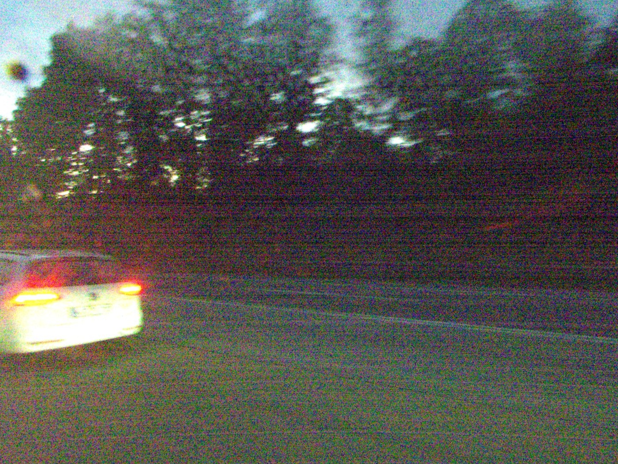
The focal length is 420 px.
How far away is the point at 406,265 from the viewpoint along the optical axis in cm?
2022

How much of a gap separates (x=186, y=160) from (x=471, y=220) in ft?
92.4

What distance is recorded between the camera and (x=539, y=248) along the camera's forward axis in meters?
20.1

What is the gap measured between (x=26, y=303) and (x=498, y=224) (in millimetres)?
22397

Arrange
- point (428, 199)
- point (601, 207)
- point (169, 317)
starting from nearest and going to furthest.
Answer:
point (169, 317) < point (601, 207) < point (428, 199)

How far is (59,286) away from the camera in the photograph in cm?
472

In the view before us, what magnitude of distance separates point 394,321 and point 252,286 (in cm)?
904

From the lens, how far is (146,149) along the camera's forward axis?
4583cm

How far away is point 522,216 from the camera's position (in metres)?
22.3

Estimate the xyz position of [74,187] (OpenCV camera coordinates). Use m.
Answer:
(-35.89, -6.57, 67.68)

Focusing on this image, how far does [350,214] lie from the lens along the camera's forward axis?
1115 inches

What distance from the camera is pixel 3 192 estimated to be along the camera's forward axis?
3210 inches

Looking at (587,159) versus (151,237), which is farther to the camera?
(151,237)

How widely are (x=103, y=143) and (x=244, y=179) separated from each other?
67.6 ft

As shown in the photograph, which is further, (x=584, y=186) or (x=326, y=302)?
(x=584, y=186)

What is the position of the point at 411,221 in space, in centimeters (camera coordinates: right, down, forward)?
(644, -66, 2612)

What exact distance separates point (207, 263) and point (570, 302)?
2297cm

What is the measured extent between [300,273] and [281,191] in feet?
74.5

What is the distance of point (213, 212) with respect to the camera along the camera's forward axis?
37820mm

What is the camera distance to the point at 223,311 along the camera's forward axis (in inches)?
400

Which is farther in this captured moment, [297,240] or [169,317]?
[297,240]

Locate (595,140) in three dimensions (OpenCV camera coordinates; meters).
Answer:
(16.90, -5.16, 23.89)

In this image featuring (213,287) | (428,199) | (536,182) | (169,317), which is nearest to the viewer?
(169,317)
